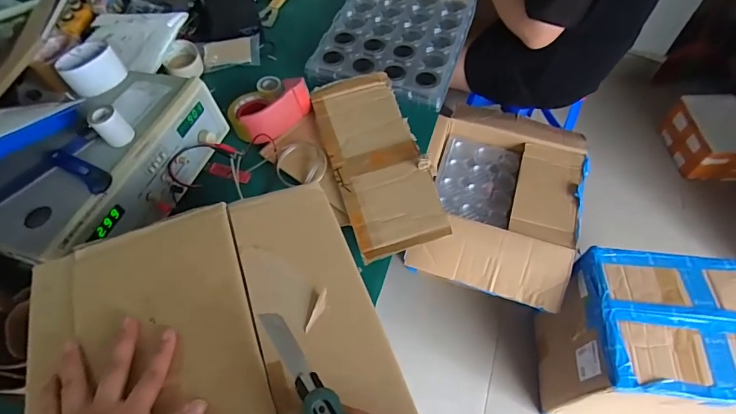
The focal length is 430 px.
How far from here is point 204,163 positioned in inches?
29.42

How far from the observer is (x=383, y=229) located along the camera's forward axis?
2.372ft

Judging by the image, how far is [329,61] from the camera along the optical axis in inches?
36.55

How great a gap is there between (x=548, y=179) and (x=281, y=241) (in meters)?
0.914

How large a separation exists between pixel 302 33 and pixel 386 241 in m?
0.613

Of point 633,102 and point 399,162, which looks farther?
point 633,102

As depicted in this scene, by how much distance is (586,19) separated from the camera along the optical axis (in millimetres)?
1010

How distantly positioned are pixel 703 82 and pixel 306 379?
207.8 cm

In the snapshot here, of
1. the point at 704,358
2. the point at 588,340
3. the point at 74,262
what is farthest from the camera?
the point at 588,340

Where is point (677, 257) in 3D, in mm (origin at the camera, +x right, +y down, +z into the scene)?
(715, 118, 999)

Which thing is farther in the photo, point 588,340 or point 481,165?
point 481,165

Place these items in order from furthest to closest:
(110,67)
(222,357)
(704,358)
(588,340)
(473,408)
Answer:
1. (473,408)
2. (588,340)
3. (704,358)
4. (110,67)
5. (222,357)

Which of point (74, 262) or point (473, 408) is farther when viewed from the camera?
point (473, 408)

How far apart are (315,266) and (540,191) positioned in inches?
34.42

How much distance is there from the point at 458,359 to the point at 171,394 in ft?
3.362

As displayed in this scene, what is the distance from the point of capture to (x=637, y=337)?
915 mm

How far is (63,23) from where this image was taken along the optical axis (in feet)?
3.027

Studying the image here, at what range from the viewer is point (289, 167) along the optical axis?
0.804 m

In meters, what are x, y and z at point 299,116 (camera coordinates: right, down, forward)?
(-0.135, -0.180, 0.854)

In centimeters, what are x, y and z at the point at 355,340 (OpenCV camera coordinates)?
(-1.2, 13.2, 43.0)

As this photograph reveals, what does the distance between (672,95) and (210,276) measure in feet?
6.990

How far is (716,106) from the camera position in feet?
5.070

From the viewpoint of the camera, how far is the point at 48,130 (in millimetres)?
634
